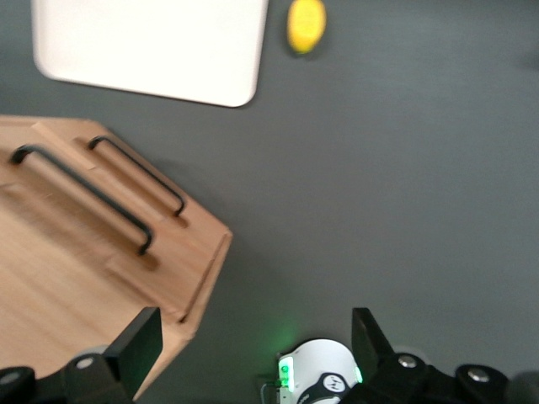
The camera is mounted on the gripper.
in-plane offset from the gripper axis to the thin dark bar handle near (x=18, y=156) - left 26 centimeters; up 8 centimeters
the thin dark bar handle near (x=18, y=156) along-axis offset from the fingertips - 19 centimeters
